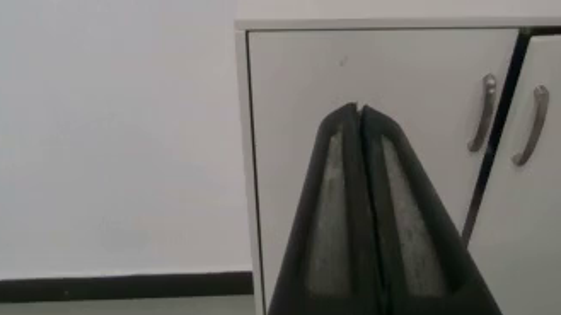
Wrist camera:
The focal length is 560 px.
How far away from the viewer does point (244, 34) sit?
A. 47.5 cm
B. 23.0 cm
A. 47.5 cm
How far away from the viewer does point (23, 4) sit?
A. 78.6 cm
B. 49.5 cm
A. 78.6 cm
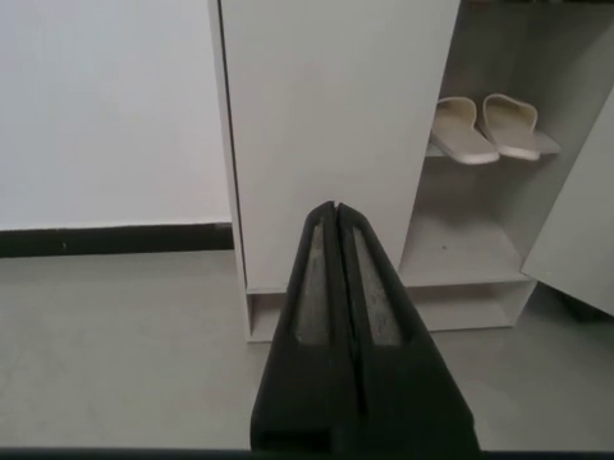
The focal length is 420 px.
How far away from the viewer does point (560, 401) sit?
A. 38.7 cm
B. 20.1 cm
C. 74.5 cm
D. 10.5 cm
C. 74.5 cm
How far away from the viewer does point (212, 183) sit?
A. 155.8 cm
B. 87.9 cm
B. 87.9 cm
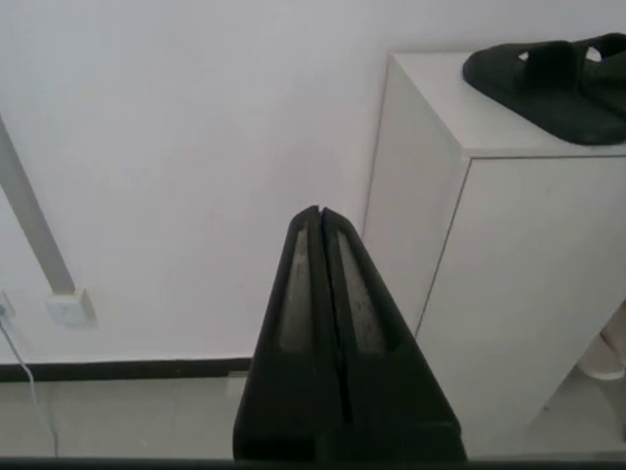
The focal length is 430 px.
How far away from the viewer does point (21, 340) sit?
A. 91.8 cm
B. 146.8 cm
C. 57.4 cm
A. 91.8 cm
How far away from the viewer does point (123, 54) sit?
A. 57.1 cm
B. 37.7 cm
A. 57.1 cm
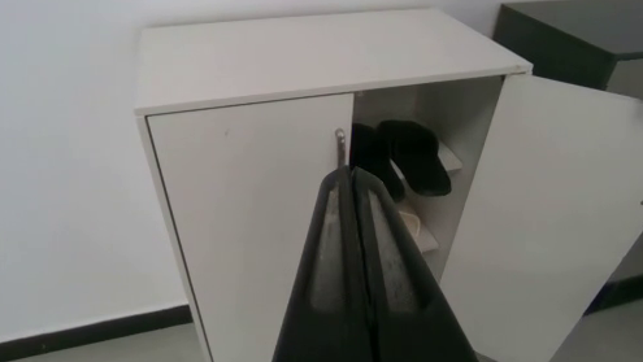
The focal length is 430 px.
How far away from the viewer does point (592, 245) sit?
A. 69.9 cm
B. 194.5 cm
C. 41.9 cm
D. 116.6 cm
A. 69.9 cm
How far away from the viewer does point (535, 327) sit?
A. 182.0 cm
B. 123.9 cm
C. 84.3 cm
C. 84.3 cm
